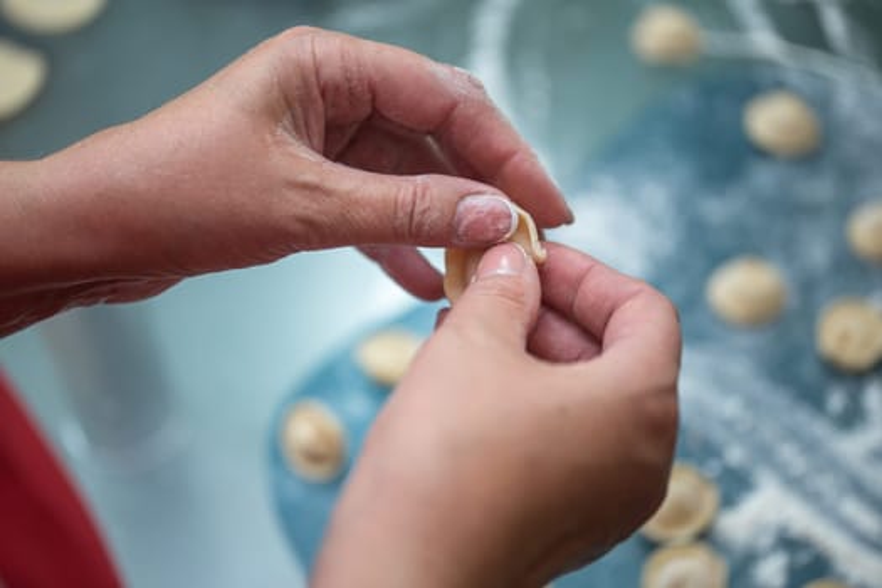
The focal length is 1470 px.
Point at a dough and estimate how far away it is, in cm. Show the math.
Pixel: (472, 256)
Edges: (444, 279), (536, 229)
Size in the image = √((536 − 444)² + (279 − 229)²) = 105 px
Physical size ≈ 2.9 cm
Distance = focal length × physical size / size in the image = 1470 × 2.9 / 105 = 40.6 cm
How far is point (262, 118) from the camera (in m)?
0.376
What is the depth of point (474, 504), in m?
0.310
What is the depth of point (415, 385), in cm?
32.4
